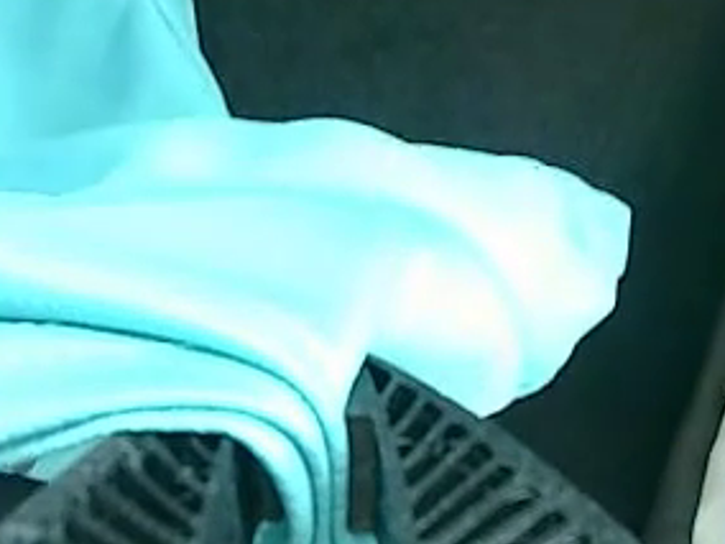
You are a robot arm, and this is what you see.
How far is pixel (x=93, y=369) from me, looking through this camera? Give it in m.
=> 0.123
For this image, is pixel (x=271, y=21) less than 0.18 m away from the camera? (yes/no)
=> no
